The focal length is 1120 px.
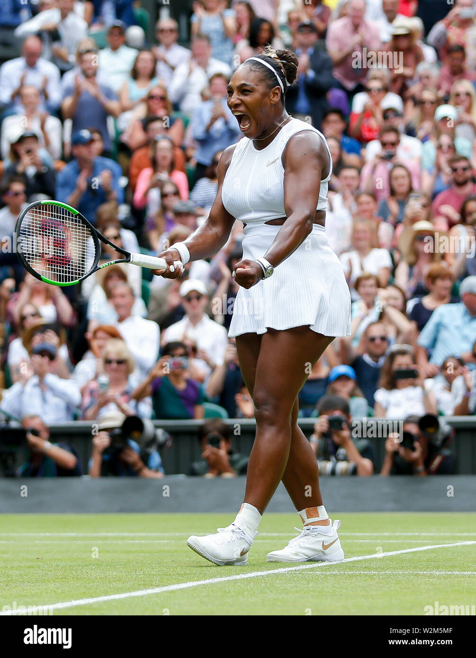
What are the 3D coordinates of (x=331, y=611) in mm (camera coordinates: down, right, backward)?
(810, 267, -3211)

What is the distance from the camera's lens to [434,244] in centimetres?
1098

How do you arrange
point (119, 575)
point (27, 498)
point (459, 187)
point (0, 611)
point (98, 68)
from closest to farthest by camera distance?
point (0, 611), point (119, 575), point (27, 498), point (459, 187), point (98, 68)

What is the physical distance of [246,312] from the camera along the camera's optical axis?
4.80 metres

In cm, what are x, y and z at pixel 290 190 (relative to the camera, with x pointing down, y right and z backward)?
(-57, 22, -465)

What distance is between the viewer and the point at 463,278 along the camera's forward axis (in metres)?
10.8

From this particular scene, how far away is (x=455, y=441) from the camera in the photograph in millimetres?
9453

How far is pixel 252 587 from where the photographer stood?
384 centimetres

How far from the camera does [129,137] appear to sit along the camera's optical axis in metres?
13.3

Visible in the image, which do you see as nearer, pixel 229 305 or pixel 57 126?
pixel 229 305

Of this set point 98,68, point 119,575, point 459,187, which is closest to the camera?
point 119,575

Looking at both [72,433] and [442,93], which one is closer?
[72,433]

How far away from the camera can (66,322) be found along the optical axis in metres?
11.2

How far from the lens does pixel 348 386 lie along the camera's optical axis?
968cm

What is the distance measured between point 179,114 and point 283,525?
6947 mm

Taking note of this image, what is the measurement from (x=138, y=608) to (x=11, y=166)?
9.69m

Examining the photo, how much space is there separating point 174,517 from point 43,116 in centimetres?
610

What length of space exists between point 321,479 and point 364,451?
44cm

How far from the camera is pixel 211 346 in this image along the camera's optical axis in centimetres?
1052

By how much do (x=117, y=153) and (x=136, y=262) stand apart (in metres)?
9.05

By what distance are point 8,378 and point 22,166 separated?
2.65 meters

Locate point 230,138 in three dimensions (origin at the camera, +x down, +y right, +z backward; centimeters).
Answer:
(-221, -8, -1307)

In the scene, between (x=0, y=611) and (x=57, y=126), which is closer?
(x=0, y=611)
